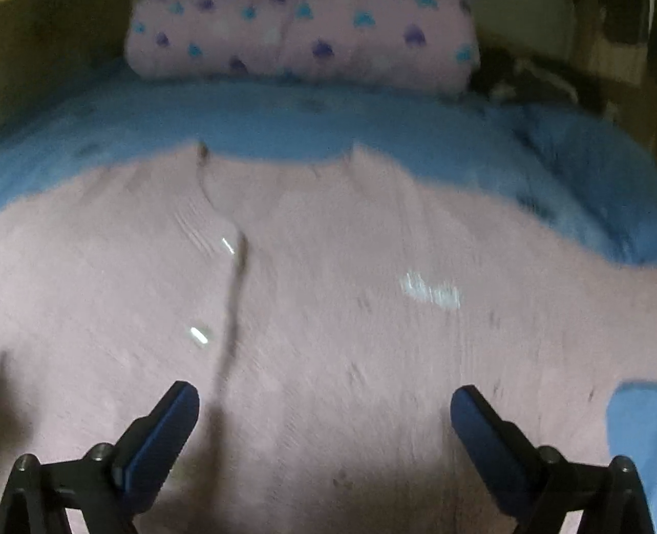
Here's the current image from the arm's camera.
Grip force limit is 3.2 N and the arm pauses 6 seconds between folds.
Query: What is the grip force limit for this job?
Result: 3.2 N
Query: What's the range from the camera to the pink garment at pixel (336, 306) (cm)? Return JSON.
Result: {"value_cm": 16.3}
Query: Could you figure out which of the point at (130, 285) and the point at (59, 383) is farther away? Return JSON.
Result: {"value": "point at (130, 285)"}
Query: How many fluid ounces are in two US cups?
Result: Two US cups hold 16 US fluid ounces.
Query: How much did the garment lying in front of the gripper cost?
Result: I can't tell its price from a photo.
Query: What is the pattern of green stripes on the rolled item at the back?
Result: It has blue and purple shapes, not green stripes.
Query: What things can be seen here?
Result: There is a pale pink garment with shiny buttons, blue fabric beneath it, a pink patterned roll or pillow at the back, and two dark gripper jaws.
